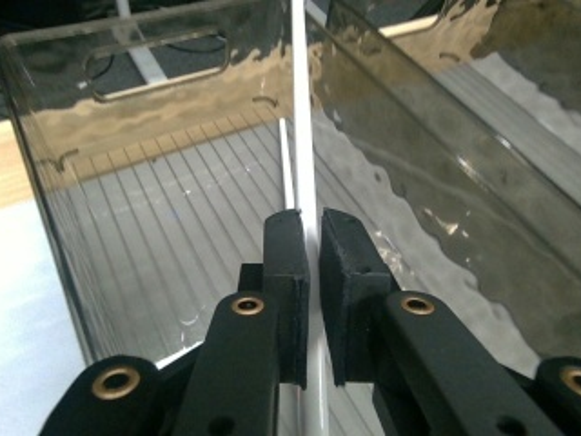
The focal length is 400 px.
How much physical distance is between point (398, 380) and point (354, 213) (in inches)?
6.71

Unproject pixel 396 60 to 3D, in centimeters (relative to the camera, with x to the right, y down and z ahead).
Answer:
(5.6, -8.3, 20.9)

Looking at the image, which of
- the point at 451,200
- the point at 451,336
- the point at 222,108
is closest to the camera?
the point at 451,336

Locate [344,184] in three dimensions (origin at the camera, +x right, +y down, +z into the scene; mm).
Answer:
(33, -21, 244)

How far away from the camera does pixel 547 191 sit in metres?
0.163

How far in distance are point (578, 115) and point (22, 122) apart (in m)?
0.350

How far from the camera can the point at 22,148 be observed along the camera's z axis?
139 millimetres

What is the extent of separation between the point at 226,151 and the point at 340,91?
80 mm

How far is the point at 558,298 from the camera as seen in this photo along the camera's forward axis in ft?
0.497

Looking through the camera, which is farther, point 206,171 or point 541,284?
point 206,171

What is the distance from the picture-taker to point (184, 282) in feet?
0.649

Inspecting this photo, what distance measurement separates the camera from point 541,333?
163 mm

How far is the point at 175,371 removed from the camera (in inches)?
2.51

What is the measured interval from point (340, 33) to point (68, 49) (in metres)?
0.150

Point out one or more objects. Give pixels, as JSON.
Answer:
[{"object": "white chopstick", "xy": [300, 109]}]

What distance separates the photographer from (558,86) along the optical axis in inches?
11.77

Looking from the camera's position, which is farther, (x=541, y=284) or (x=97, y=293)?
(x=97, y=293)

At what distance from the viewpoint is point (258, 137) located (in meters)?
0.261
